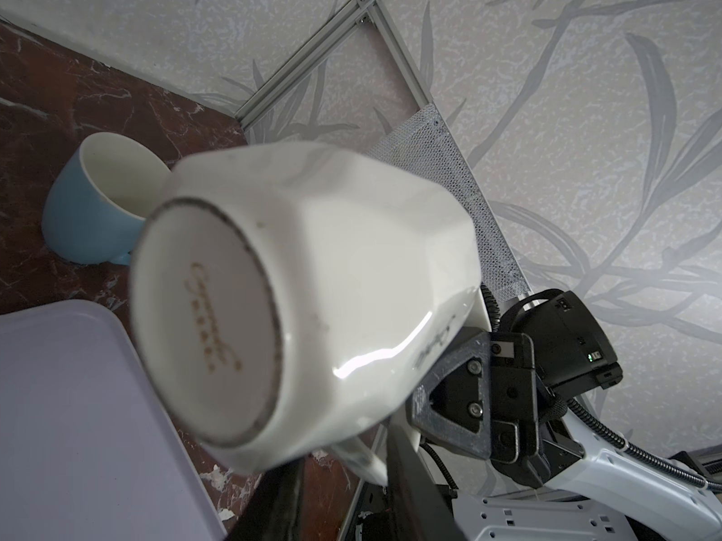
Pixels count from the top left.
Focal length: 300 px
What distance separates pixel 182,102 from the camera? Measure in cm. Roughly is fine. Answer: 53 cm
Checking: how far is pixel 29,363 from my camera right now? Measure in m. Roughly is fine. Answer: 0.22 m
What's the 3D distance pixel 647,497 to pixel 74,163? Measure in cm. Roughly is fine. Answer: 56 cm
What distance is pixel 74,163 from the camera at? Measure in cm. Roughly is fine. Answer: 22 cm
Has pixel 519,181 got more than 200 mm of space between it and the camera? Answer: yes
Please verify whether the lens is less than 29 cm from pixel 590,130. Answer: no
